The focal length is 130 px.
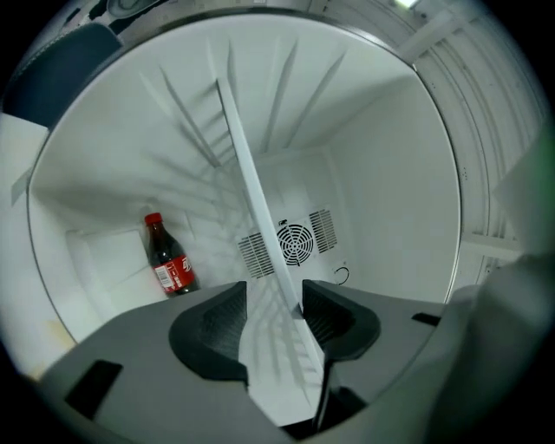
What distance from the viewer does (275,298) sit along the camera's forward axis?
251 millimetres

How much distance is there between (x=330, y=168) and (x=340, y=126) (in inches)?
3.67

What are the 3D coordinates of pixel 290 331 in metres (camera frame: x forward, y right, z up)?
(0.258, 0.031, -0.268)

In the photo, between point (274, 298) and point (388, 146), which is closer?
point (388, 146)

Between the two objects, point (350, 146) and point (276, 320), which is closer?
point (350, 146)

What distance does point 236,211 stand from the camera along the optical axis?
0.749 feet

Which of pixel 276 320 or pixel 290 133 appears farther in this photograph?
pixel 276 320

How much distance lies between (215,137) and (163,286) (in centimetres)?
23.0

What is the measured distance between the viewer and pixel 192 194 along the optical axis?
0.211m

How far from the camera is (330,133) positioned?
0.620ft

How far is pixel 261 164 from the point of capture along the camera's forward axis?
228mm

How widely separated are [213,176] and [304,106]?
0.594 feet

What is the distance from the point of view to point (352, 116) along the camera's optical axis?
140 millimetres

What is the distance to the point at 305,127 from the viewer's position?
0.509 ft

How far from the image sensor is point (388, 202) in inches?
6.23

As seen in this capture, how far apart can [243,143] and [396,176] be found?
188 millimetres

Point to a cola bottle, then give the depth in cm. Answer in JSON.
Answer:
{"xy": [166, 257], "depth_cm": 16.4}

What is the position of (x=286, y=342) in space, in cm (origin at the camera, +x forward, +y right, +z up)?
(25.7, 2.4, -30.4)
